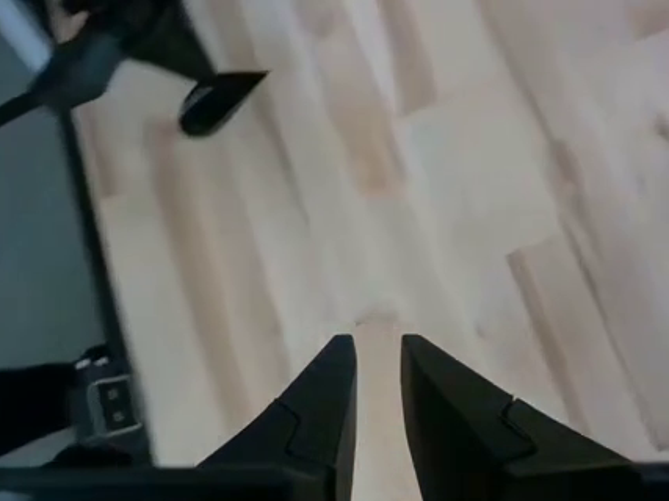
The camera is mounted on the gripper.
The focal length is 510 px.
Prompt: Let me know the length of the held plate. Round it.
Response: 6cm

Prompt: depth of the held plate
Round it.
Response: 39cm

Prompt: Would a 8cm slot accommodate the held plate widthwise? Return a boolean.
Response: true

